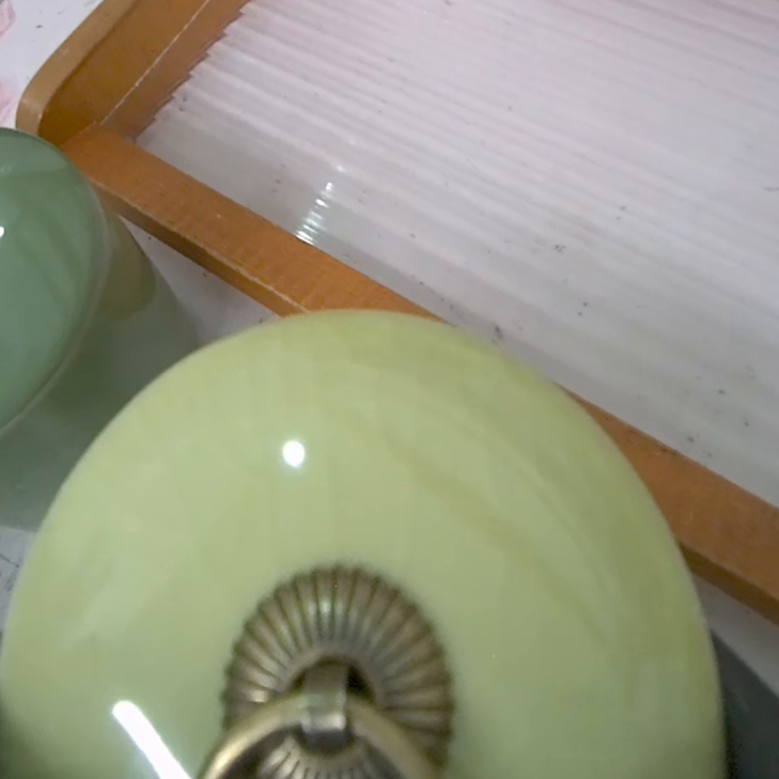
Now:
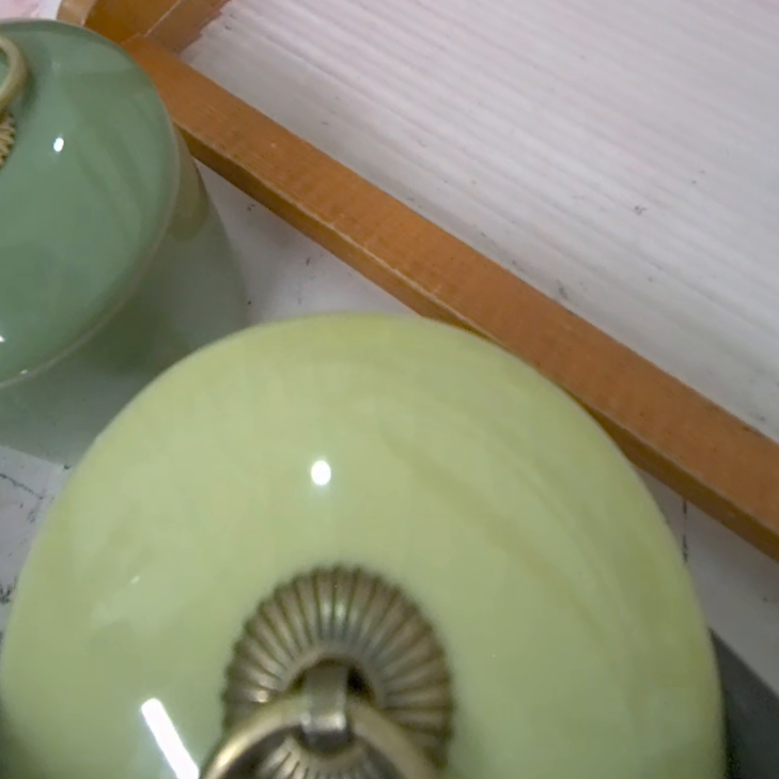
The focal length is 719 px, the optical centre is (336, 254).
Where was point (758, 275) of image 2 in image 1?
[681, 300]
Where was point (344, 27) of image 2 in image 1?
[288, 98]
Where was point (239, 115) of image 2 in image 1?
[187, 191]
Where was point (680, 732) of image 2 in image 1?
on the gripper
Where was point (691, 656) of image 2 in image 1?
on the gripper
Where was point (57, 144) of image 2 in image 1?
out of view
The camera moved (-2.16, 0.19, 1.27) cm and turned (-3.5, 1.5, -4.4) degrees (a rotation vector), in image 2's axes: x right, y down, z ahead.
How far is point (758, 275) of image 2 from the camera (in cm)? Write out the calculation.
In image 1: (681, 300)
Lens distortion: small
With the camera's turn undone = (681, 300) rotated by (3.5, -1.5, 4.4) degrees = (654, 281)
Shift in x = 654 - 758 = -104 px
Pixels from centre = 654 - 336 = 318 px
Depth = (focal length * move right - pixels from centre * move ahead) / shift = (719 * (-2.16) - 318 * 1.27) / (-104) = (-1553.04 - 403.86) / (-104) = -1956.9 / (-104) = 18.8 cm
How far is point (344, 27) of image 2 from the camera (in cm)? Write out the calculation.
In image 1: (288, 98)
Lens distortion: small, but non-square pixels can throw off triangulation
Depth ~ 23.6 cm
